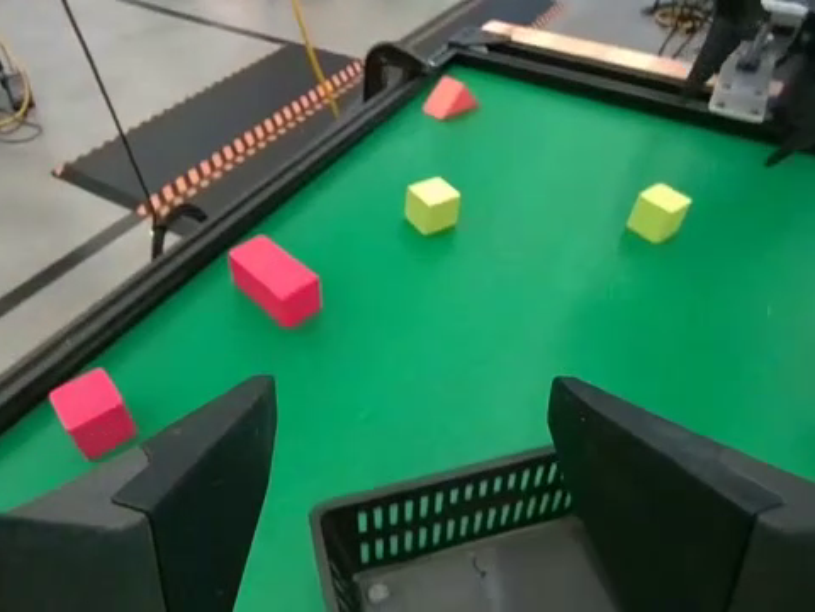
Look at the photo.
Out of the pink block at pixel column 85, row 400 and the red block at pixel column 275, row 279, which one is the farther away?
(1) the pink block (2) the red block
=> 2
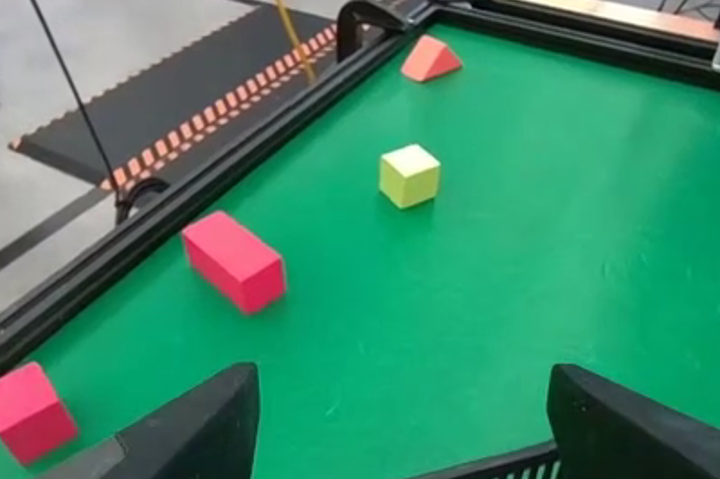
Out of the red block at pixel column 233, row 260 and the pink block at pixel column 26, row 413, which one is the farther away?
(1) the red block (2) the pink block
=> 1
